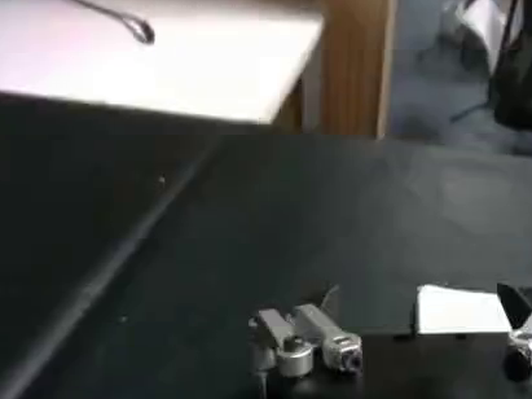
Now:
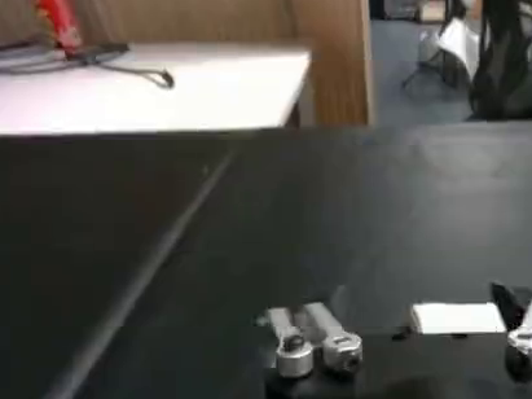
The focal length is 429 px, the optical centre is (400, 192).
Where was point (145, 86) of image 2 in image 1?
[122, 35]
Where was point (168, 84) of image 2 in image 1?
[148, 39]
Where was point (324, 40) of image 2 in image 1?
[341, 5]
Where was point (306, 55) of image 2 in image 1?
[317, 24]
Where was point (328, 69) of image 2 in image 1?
[340, 41]
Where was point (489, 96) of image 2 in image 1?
[511, 92]
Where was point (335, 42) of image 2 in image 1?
[354, 11]
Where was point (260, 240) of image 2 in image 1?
[209, 323]
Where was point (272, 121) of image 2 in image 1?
[263, 114]
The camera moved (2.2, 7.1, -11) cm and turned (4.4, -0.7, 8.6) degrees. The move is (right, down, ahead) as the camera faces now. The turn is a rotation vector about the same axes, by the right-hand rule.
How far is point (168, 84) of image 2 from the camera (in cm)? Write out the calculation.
In image 1: (148, 39)
Lens distortion: small
With the camera's turn undone = (148, 39) rotated by (-4.4, 0.7, -8.6) degrees = (143, 114)
Parallax in y = 114 - 84 = 30 px
Pixels from centre = 114 - 192 = -78 px
Depth = (focal length * move down - pixels from centre * move ahead) / parallax = (429 * 7.1 - (-78) * (-11)) / 30 = (3045.9 - 858) / 30 = 2187.9 / 30 = 72.9 cm
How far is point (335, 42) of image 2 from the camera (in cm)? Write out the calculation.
In image 1: (354, 11)
Lens distortion: small
With the camera's turn undone = (354, 11) rotated by (-4.4, 0.7, -8.6) degrees = (337, 57)
Parallax in y = 57 - 42 = 15 px
Pixels from centre = 57 - 192 = -135 px
Depth = (focal length * move down - pixels from centre * move ahead) / parallax = (429 * 7.1 - (-135) * (-11)) / 15 = (3045.9 - 1485) / 15 = 1560.9 / 15 = 104.1 cm
